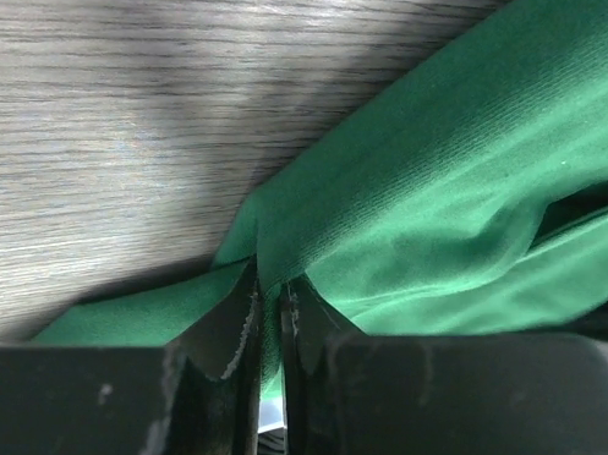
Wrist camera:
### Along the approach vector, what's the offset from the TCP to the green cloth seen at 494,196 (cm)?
About 1.7 cm.

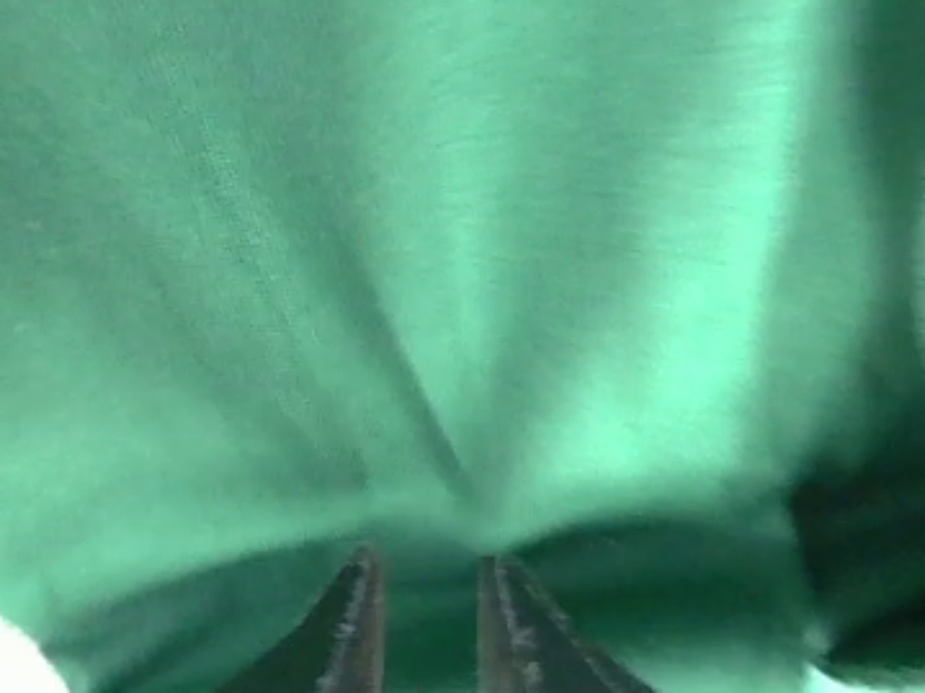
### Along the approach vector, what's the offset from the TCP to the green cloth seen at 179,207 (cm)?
About 1.1 cm.

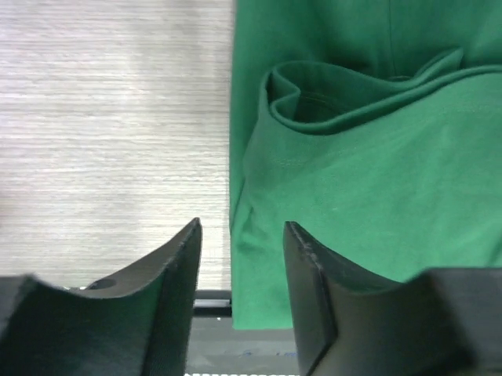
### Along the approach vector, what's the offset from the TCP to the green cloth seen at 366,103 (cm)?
About 5.9 cm.

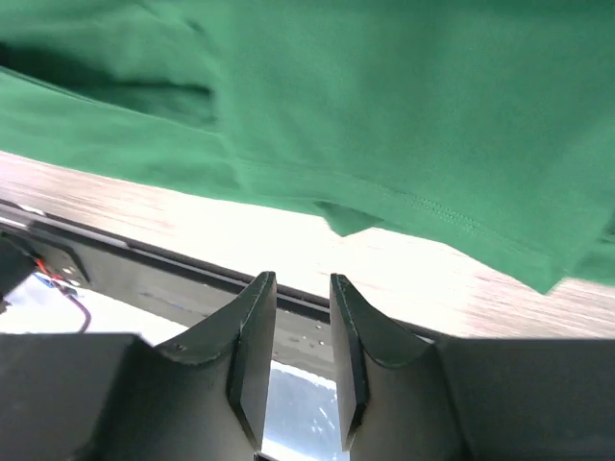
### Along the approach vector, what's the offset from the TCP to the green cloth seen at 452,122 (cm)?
About 4.8 cm.

